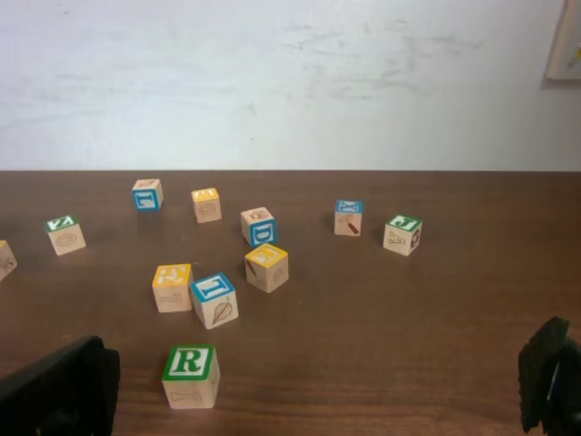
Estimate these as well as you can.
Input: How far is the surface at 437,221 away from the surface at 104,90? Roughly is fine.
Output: Straight line: 0.51 metres.
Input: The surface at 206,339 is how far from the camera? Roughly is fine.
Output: Approximately 0.33 metres.
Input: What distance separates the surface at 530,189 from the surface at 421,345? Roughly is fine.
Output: Somewhere around 0.37 metres.
